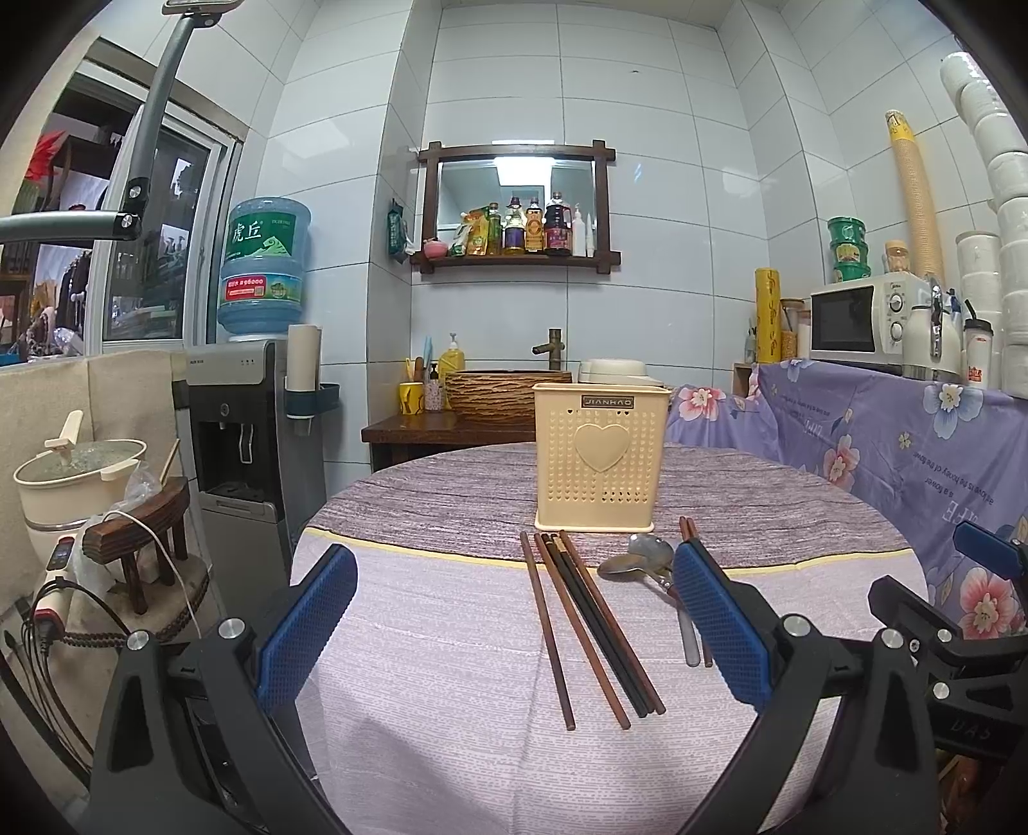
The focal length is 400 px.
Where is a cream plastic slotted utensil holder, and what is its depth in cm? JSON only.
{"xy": [597, 436], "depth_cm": 39.3}
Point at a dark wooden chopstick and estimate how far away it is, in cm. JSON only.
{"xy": [565, 540], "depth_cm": 38.7}
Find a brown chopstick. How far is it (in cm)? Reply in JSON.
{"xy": [526, 549], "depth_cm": 37.2}
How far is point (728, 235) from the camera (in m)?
1.31
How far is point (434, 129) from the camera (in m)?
1.29
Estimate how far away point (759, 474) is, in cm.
58.0
